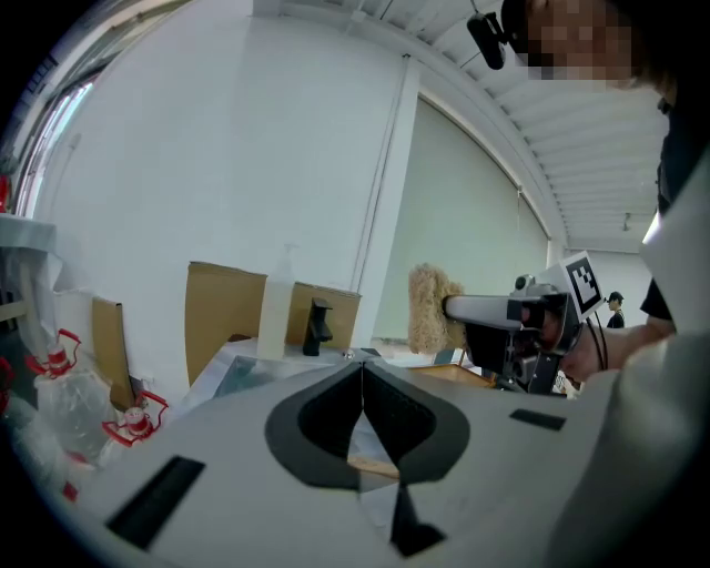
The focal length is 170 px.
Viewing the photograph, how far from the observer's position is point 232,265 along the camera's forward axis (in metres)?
0.478

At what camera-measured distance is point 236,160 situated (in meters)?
0.441

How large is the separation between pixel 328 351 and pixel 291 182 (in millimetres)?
606

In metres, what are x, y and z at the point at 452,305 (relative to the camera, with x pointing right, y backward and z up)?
(0.094, -0.154, -0.024)

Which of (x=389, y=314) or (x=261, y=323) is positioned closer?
(x=261, y=323)

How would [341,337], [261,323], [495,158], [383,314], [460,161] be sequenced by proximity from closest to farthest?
[261,323] → [341,337] → [383,314] → [460,161] → [495,158]

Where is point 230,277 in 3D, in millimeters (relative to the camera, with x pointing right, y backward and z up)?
(-412, -465, 12)

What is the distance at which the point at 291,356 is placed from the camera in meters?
0.435

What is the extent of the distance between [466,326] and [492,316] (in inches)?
1.33

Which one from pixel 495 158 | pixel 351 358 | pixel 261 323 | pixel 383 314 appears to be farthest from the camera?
pixel 495 158

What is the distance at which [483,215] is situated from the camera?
1171 mm

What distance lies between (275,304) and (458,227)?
1.222 meters

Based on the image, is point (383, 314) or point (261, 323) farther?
point (383, 314)

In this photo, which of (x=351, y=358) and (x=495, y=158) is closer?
(x=351, y=358)

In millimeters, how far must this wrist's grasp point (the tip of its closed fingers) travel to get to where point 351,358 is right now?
450

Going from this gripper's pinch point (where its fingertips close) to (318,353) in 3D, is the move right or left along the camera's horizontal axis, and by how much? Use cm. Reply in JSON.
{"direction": "left", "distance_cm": 12.7}

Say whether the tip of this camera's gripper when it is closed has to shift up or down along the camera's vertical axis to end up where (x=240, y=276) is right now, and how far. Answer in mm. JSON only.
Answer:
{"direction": "up", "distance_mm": 69}

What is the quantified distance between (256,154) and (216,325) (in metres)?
0.618

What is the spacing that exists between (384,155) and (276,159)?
1.473 ft

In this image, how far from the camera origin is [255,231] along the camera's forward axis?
1.637ft

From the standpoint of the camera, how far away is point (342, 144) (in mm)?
572

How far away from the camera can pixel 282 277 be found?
393 mm

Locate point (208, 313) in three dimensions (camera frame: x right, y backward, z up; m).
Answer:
(-0.498, -0.443, -0.106)

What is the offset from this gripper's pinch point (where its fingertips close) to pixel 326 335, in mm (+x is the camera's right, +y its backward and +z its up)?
(-80, -267, -73)

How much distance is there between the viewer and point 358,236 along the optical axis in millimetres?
631

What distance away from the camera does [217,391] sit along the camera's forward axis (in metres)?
0.232

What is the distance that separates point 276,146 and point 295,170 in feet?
0.414
